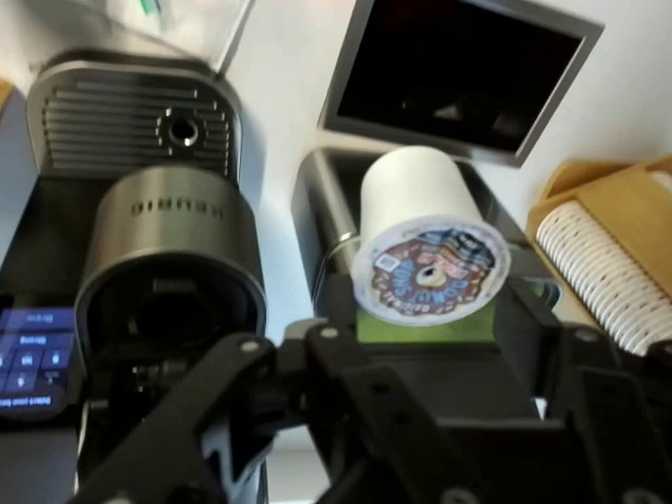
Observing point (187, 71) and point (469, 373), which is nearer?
point (187, 71)

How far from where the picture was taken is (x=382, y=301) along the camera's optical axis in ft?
0.551

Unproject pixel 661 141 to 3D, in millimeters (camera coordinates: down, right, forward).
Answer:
(-153, 449, 715)

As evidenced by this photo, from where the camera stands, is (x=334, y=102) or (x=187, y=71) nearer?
(x=187, y=71)

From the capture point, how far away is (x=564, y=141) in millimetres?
679

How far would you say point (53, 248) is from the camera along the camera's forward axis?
1.460 ft

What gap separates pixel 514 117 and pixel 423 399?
36.3 centimetres

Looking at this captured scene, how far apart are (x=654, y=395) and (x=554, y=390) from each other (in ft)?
0.067

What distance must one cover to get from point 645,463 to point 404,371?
1.505ft

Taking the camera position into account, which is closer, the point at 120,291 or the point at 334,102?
the point at 120,291

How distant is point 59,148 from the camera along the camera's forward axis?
19.61 inches

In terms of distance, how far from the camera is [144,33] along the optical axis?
48.4cm

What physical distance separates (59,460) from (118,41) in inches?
14.48

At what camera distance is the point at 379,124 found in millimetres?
602

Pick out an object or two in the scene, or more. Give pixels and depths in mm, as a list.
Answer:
- small white coffee pod (419,190): 159 mm

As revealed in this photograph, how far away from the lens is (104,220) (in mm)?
332

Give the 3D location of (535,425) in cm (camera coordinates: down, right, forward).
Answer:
(3.3, 3.8, 9.7)

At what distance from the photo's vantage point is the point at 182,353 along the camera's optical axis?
0.352 metres
